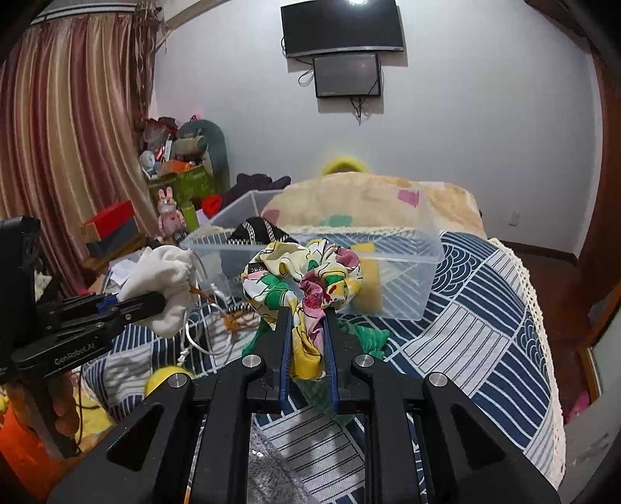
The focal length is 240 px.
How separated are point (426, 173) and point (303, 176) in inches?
33.05

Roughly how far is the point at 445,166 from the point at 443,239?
1333 mm

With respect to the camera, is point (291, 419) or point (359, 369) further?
point (291, 419)

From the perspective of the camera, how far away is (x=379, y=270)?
0.579 ft

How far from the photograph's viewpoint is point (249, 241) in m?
0.281

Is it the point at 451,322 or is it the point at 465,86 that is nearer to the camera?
the point at 451,322

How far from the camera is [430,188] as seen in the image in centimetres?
71.9

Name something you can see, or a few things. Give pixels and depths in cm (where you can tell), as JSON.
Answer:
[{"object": "clear bin", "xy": [392, 279]}, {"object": "yellow sponge", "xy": [371, 281], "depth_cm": 18.6}, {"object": "floral scrunchie", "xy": [306, 279], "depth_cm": 13.5}, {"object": "green cloth", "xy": [369, 335], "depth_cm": 17.0}, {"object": "table", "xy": [497, 279], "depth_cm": 18.8}]

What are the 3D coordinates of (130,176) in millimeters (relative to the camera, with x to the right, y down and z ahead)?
(-1271, -598, 1361)

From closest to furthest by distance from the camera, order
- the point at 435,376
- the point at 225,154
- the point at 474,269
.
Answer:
the point at 435,376 → the point at 474,269 → the point at 225,154

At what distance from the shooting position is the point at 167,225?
101.0 cm

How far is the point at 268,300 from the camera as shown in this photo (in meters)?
0.131

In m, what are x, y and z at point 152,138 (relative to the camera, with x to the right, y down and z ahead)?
(-1.245, -0.979, 1.514)

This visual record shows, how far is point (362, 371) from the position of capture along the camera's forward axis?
71 mm

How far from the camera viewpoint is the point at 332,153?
145.9 cm

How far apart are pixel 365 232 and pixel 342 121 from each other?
1275 millimetres

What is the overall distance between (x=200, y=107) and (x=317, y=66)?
38.83 inches

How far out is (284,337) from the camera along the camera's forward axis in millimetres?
93
